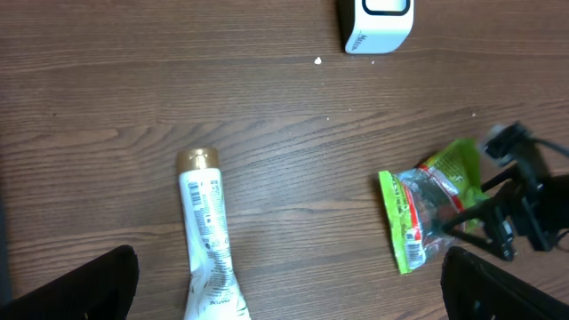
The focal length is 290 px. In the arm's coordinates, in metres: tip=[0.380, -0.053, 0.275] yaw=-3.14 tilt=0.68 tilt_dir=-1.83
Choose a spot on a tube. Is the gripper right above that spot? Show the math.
Tube: at (216, 301)
Where the gripper would land: (239, 228)
Gap right in the image ≈ -0.024 m
Gap up in the image ≈ -0.074 m
Image right, in the arm's axes = (cos(yaw), sin(yaw)) = (cos(-3.14), sin(-3.14)) = (-1.000, -0.002)
Image up, in the arm's axes = (-sin(yaw), cos(yaw)) = (0.002, -1.000)
Move = gap right × image right + gap up × image up = -0.024 × (-1.000, -0.002) + (-0.074) × (0.002, -1.000) = (0.024, 0.074) m
Goal = tip + move = (0.380, -0.053) + (0.024, 0.074) = (0.404, 0.021) m
Distance to move = √(0.024² + 0.074²) = 0.078 m
Lined up (within 0.02 m)? 0.078 ≥ 0.02, so no
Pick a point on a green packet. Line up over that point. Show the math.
Green packet: at (431, 191)
Where the gripper would land: (239, 228)
Gap right in the image ≈ 0.260 m
Gap up in the image ≈ 0.052 m
Image right, in the arm's axes = (cos(yaw), sin(yaw)) = (cos(-3.14), sin(-3.14)) = (-1.000, -0.002)
Image up, in the arm's axes = (-sin(yaw), cos(yaw)) = (0.002, -1.000)
Move = gap right × image right + gap up × image up = 0.260 × (-1.000, -0.002) + 0.052 × (0.002, -1.000) = (-0.260, -0.053) m
Goal = tip + move = (0.380, -0.053) + (-0.260, -0.053) = (0.120, -0.106) m
Distance to move = √((-0.260)² + (-0.053)²) = 0.265 m
Lined up before the move (within 0.02 m)? 0.265 ≥ 0.02, so no
